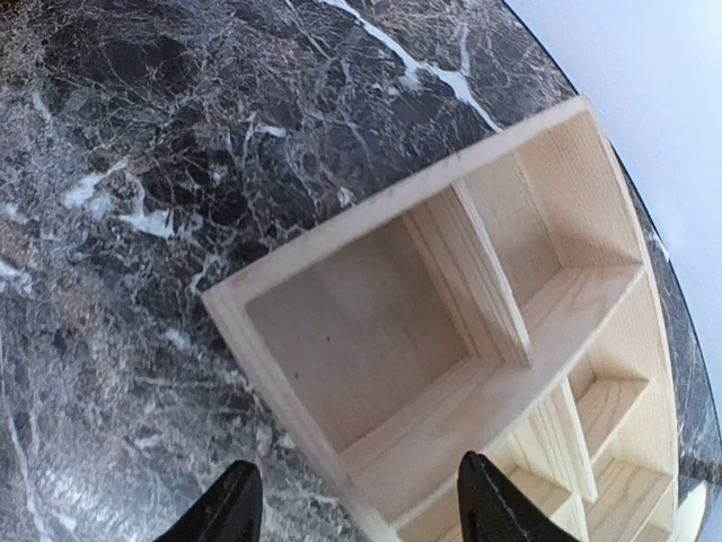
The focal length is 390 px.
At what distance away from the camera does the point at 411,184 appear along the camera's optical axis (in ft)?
0.315

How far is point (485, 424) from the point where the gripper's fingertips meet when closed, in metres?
0.047

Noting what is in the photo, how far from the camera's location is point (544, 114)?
0.117 m

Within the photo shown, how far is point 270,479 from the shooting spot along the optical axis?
0.433 feet

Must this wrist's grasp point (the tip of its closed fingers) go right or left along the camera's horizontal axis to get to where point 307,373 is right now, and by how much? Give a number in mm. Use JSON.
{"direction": "left", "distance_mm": 18}

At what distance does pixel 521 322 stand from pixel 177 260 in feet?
0.399

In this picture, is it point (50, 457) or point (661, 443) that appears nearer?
point (50, 457)

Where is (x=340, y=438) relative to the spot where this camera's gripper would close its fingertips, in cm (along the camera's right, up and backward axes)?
(-0.7, -1.3, -5.2)

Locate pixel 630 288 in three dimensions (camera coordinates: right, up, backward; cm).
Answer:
(11.5, -0.6, -13.2)

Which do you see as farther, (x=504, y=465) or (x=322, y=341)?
(x=504, y=465)

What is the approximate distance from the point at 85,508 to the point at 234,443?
0.229 ft

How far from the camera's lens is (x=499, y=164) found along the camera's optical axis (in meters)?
0.174

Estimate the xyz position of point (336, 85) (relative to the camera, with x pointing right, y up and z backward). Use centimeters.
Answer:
(-0.6, 7.7, -14.7)

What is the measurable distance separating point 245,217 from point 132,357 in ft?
0.210

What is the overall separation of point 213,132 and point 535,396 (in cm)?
14.4

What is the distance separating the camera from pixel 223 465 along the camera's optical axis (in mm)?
126

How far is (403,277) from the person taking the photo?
0.505 feet

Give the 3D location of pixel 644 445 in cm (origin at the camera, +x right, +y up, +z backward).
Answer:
(17.9, -10.5, -17.3)

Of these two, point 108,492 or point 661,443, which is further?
point 661,443

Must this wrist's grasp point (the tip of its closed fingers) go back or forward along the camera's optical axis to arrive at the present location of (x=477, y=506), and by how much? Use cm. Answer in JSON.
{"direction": "back", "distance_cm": 1.7}

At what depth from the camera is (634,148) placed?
230mm

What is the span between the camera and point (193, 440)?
12.3 centimetres

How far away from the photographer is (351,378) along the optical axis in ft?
0.475

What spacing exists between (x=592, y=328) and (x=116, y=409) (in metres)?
0.176

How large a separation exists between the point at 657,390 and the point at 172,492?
0.232 metres
